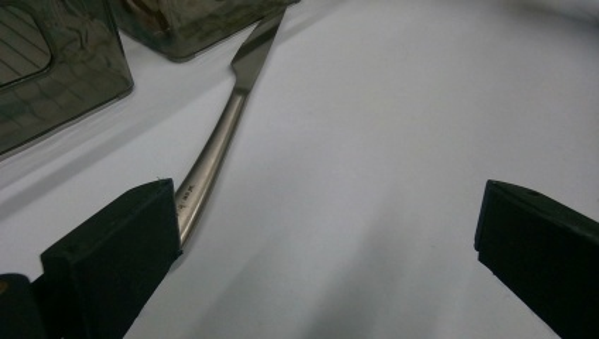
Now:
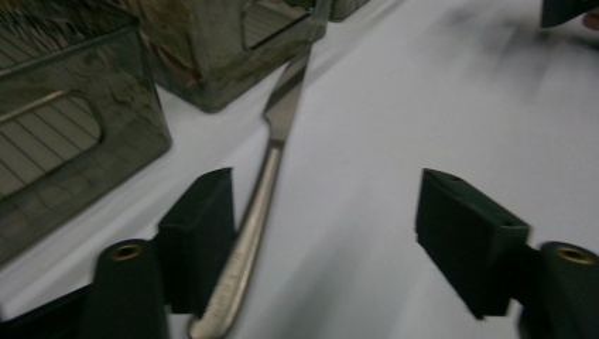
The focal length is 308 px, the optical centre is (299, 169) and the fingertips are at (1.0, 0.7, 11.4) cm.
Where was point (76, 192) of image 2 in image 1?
[26, 124]
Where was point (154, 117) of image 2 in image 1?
[115, 58]
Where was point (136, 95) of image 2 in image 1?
[93, 28]
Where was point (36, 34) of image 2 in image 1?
out of view
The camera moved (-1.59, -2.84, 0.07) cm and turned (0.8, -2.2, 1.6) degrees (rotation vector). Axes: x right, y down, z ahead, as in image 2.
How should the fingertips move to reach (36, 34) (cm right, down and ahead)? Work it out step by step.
In image 1: out of view, so can't triangulate
Estimated depth ≈ 21.6 cm
Right of the camera ≈ -18.7 cm
Down from the camera ≈ -9.6 cm
From the fingertips = (right, down, depth) - fingertips = (-18.7, -9.6, 21.6) - (1.0, 0.7, 11.4) = (-19.7, -10.3, 10.2) cm
Would the fingertips close on that exact spot? no
